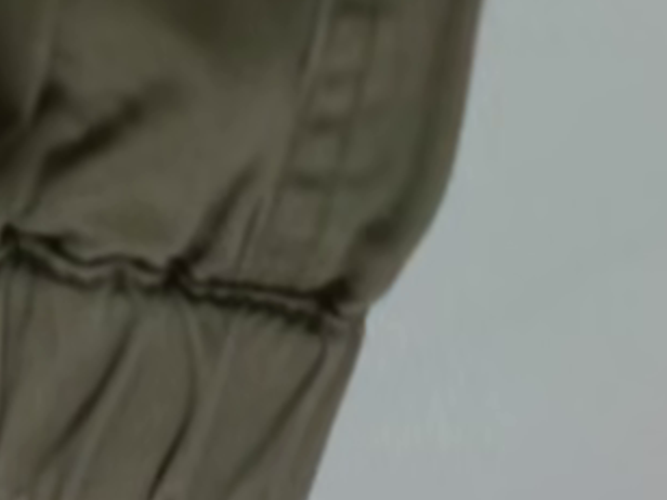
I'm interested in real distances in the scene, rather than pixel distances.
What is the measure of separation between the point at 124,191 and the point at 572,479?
85 millimetres

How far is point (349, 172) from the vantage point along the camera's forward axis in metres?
0.168

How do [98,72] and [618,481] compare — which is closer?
[98,72]

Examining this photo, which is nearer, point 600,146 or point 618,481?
point 600,146

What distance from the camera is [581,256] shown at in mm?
183

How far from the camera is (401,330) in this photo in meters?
0.186

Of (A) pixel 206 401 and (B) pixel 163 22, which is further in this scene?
(A) pixel 206 401

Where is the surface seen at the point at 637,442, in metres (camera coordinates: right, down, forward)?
(0.046, 0.029, 0.203)

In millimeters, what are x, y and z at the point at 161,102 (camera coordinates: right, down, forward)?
(-21, -18, 158)

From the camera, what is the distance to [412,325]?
18.6 cm

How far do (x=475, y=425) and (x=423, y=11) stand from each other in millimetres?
68

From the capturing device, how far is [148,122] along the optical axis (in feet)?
0.525

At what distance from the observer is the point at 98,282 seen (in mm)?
173

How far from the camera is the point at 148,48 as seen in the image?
0.504 ft

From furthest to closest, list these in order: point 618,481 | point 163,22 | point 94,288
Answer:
point 618,481 → point 94,288 → point 163,22

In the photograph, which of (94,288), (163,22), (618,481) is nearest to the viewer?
(163,22)

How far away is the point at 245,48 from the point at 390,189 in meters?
0.029

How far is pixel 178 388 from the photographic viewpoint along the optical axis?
0.599 ft

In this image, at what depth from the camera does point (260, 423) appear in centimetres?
18.5

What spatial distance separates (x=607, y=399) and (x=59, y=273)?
83 mm

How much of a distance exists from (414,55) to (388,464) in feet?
0.221

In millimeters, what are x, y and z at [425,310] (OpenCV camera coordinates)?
(13, 8, 185)

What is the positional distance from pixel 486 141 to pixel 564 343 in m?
0.036
